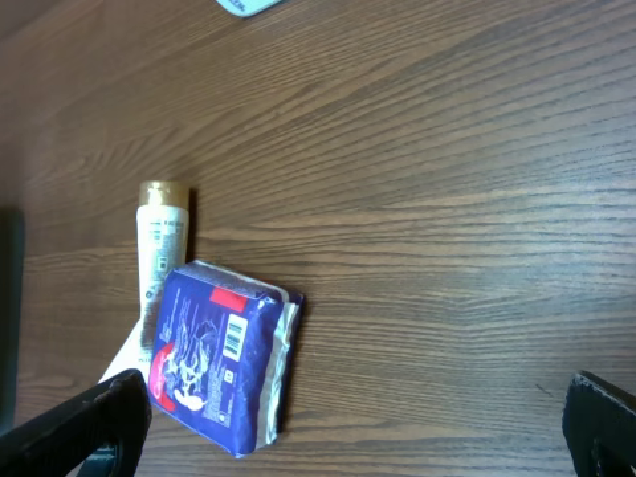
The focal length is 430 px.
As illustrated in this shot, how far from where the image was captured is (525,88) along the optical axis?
28.0cm

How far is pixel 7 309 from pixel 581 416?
76.9cm

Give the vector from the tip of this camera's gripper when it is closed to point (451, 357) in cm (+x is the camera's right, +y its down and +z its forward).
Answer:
(8.6, 4.9, 20.2)

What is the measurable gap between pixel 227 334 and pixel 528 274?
225mm

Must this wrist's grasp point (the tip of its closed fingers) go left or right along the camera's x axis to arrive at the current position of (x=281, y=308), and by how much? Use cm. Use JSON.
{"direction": "left", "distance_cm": 3.5}

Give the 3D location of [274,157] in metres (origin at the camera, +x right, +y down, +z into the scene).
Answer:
(-0.039, -0.076, 0.403)

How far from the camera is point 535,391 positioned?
264mm

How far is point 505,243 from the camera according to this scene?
0.281 m

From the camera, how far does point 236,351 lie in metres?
0.334

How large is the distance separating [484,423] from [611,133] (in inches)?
8.05

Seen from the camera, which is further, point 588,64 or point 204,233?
point 204,233

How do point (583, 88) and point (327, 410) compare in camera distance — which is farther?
point (327, 410)

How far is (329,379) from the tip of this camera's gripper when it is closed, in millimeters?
269

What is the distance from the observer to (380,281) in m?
0.332

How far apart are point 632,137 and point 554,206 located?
60mm

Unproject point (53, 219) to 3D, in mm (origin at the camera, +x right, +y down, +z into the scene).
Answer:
(-363, -27, 623)

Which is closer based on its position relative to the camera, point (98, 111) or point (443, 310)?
point (443, 310)

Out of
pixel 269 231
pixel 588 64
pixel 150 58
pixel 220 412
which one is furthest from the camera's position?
pixel 150 58

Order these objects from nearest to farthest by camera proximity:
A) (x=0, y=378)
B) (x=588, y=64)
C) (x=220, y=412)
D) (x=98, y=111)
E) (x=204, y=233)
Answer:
(x=588, y=64), (x=220, y=412), (x=204, y=233), (x=98, y=111), (x=0, y=378)

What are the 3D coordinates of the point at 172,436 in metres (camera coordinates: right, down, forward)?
(-0.148, 0.204, 0.454)

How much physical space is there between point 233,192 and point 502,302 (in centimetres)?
26.9

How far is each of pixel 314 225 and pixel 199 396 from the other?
16.6cm

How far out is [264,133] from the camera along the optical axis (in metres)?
0.413

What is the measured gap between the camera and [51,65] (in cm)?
66.3

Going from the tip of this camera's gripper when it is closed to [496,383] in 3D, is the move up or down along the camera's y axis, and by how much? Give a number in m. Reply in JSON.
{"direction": "down", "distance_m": 0.063}

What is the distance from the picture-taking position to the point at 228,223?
0.430 meters

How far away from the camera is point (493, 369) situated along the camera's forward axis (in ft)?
0.917
